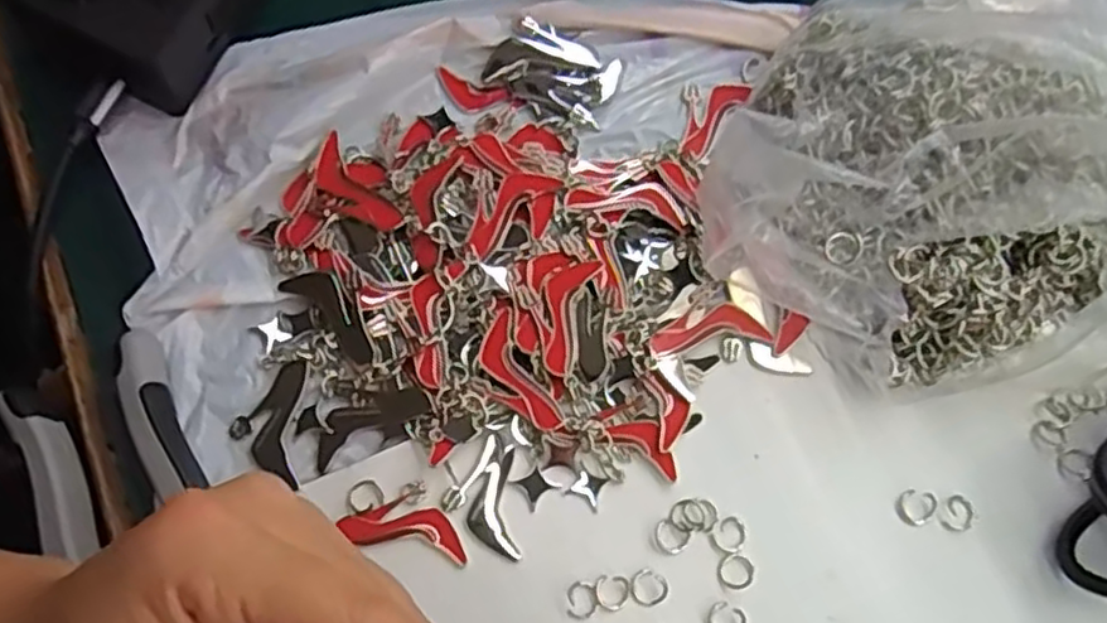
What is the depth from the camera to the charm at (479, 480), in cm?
29.4
